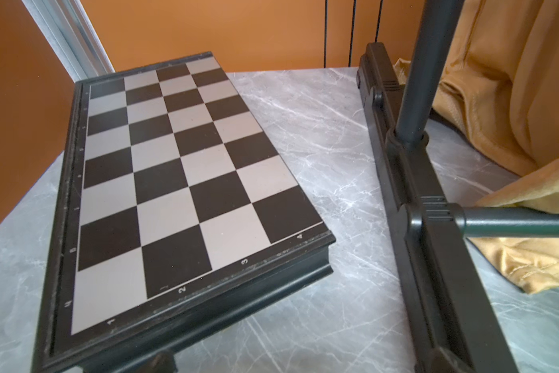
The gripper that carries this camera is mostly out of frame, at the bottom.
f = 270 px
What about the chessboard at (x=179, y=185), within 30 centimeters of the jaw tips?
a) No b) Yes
b

